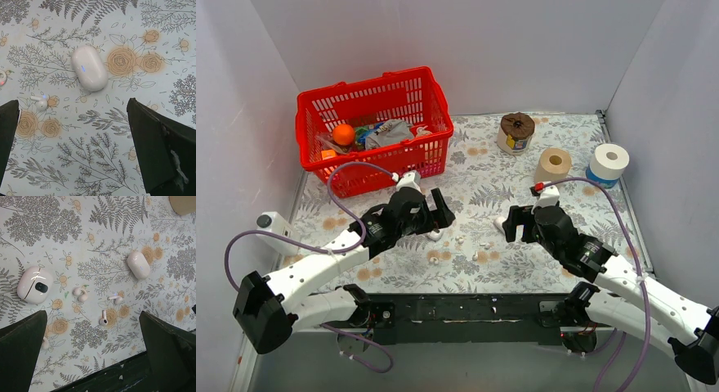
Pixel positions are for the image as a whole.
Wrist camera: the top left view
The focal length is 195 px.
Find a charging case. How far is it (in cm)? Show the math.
Position in the image: (89, 68)
Endpoints: (79, 47), (99, 90)
Apparent size = √((99 − 79)² + (90 − 47)²) = 47 px
Actual size ≈ 6.7 cm
Distance from the camera = focal length × actual size / apparent size = 195 × 6.7 / 47 = 27.8 cm
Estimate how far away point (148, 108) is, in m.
0.12
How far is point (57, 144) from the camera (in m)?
0.28
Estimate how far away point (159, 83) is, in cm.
26.6
